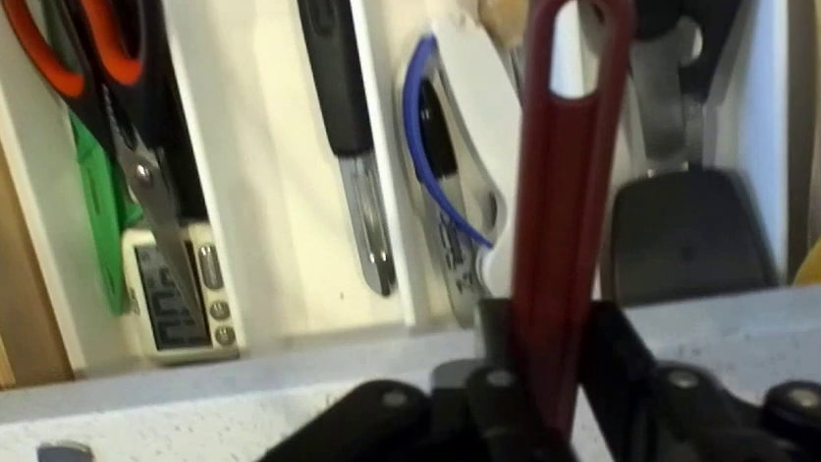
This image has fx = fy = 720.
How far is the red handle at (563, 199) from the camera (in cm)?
14.6
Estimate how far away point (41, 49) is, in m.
0.37
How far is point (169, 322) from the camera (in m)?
0.42
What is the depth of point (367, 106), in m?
0.38
